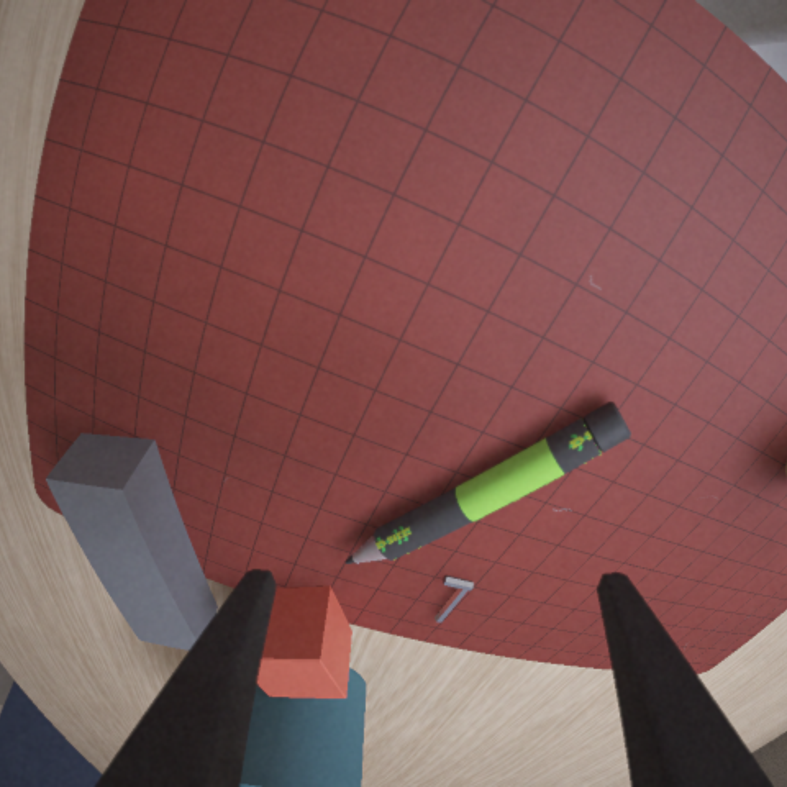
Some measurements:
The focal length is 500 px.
[INFO] fingertip plane to the marker (inches): 2.0
[INFO] sideways move to the block near (x=305, y=645) (inches; positive means right): -2.1
[INFO] required lateral move for the mug: left
[INFO] sideways move to the block near (x=135, y=536) (inches; use signs: + is right): -4.3
[INFO] which closer to hand, the hex key or the surface at (x=184, y=141): hex key
[INFO] the block near (x=305, y=645) forward offset from the gripper tips along the gripper's axis (inches): 1.1
[INFO] the marker horizontal offset from tool tip (inches; positive means right): +0.8
[INFO] the block near (x=135, y=536) depth value (inches): 5.9
